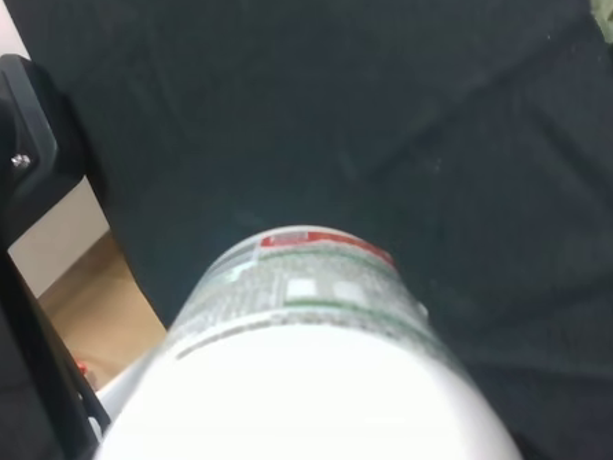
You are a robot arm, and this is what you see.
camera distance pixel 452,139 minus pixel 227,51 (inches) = -3
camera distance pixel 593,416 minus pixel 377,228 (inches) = -2
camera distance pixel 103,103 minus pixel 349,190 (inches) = 3
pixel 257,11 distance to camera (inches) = 18
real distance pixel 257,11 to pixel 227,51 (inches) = 1
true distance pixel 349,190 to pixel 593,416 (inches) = 6
